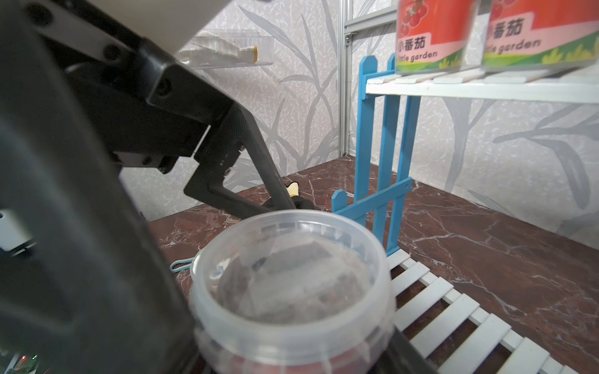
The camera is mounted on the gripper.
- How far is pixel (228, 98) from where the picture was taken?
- About 5.0 inches
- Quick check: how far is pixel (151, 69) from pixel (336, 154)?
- About 32.2 inches
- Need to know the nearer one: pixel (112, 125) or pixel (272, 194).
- Pixel (112, 125)
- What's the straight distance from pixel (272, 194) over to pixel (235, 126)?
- About 1.9 inches
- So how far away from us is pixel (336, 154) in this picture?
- About 34.0 inches
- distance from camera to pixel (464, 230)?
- About 16.1 inches
